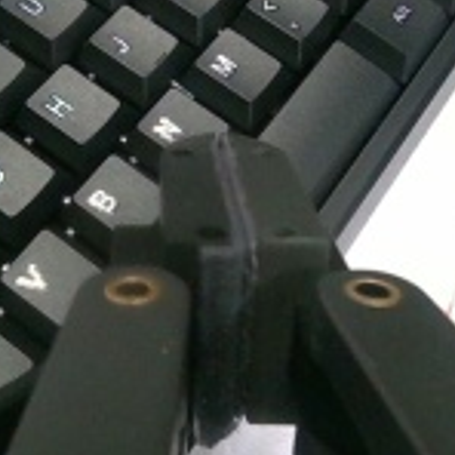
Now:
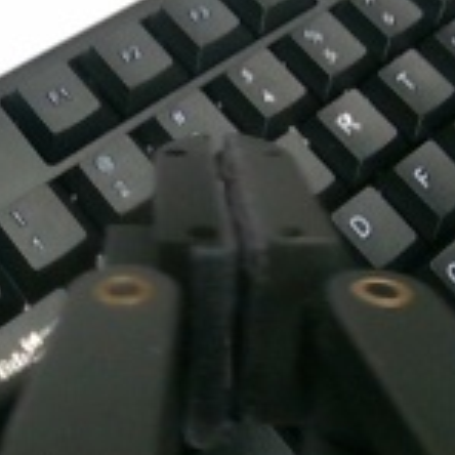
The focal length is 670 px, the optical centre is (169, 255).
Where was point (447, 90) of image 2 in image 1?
out of view
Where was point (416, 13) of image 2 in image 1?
out of view
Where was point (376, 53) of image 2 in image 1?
out of view
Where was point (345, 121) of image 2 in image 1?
out of view
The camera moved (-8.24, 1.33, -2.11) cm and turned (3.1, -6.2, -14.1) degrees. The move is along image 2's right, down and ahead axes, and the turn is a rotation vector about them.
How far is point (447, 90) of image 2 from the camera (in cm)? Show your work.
In image 1: out of view, so can't triangulate
Depth ≈ 14.5 cm
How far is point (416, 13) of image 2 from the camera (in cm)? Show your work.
In image 1: out of view, so can't triangulate
Depth ≈ 15.3 cm
